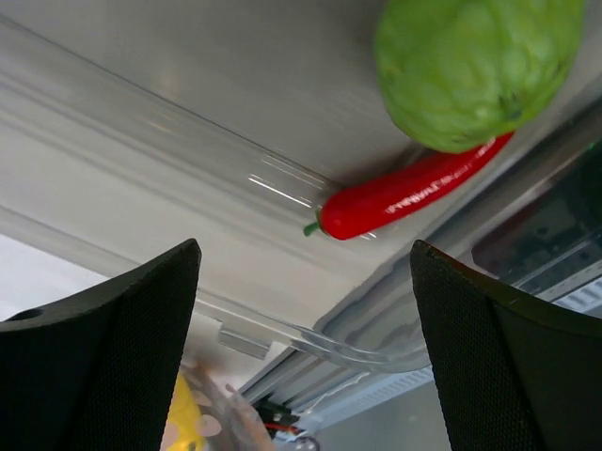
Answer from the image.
Which direction and how far sideways to align the fingertips with the fruit located at (x=471, y=69) in centimeters?
Answer: 6.1 to the right
Along the approach direction, how far must the gripper still advance to reach the fruit located at (x=471, y=69) in centimeters? Number only.
Answer: 4.6
